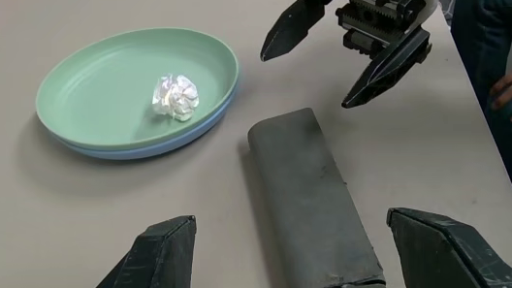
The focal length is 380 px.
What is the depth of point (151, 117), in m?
0.352
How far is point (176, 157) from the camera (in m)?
0.325
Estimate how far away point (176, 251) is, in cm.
8.0
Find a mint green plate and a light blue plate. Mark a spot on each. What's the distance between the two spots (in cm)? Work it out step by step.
Mint green plate: pixel (139, 87), depth ≈ 38.0 cm
Light blue plate: pixel (123, 154), depth ≈ 31.1 cm
Difference across the image ≈ 7.2 cm
Depth difference = 38.0 − 31.1 = 6.9 cm
Total distance = √(difference across the image² + depth difference²) = √(7.2² + 6.9²) = 10.0 cm
